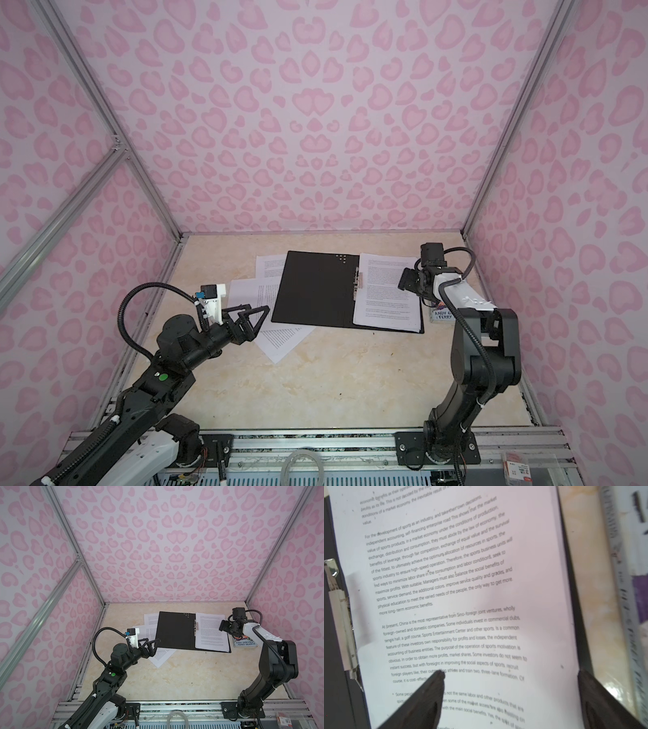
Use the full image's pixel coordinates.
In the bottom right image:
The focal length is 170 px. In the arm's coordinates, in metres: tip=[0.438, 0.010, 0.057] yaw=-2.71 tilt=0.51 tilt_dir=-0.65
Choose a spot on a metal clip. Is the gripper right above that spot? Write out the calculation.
Metal clip: pixel (341, 616)
Spot straight below the gripper: (520, 650)
Offset right in the image ≈ -0.161 m
Offset up in the image ≈ 0.023 m
Image right, in the arm's axes = (cos(yaw), sin(yaw)) = (cos(-2.71), sin(-2.71)) = (-0.908, -0.418)
Image up, in the arm's axes = (-sin(yaw), cos(yaw)) = (0.418, -0.908)
Move = offset right × image right + offset up × image up = -0.161 × (-0.908, -0.418) + 0.023 × (0.418, -0.908) = (0.156, 0.046) m
New position = tip + move = (0.438, 0.010) + (0.156, 0.046) = (0.594, 0.056) m
Distance to move = √(0.156² + 0.046²) = 0.163 m
Lined up (within 0.02 m)? 0.163 ≥ 0.02, so no
